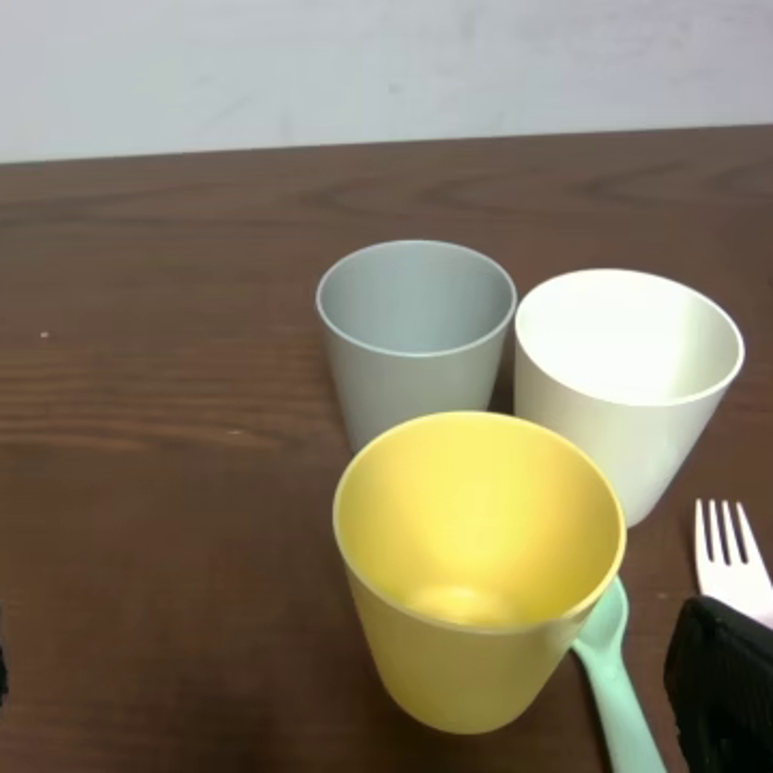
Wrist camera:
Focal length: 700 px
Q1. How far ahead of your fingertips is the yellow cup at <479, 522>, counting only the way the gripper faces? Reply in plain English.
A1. Around 12.3 cm forward.

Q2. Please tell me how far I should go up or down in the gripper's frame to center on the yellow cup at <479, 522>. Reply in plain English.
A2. It's 7.4 cm down.

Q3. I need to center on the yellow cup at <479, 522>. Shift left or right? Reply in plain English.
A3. Easy: right.

